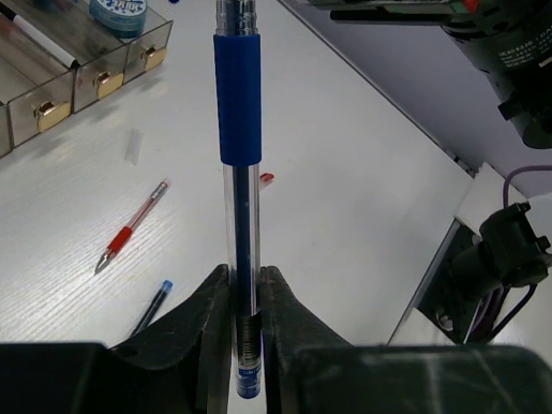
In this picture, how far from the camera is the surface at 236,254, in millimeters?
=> 114
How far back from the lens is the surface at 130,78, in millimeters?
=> 518
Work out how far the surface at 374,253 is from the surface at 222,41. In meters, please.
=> 0.496
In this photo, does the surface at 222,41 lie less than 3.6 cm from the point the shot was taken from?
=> No
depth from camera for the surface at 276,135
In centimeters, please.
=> 59.2
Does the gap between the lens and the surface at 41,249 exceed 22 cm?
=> Yes
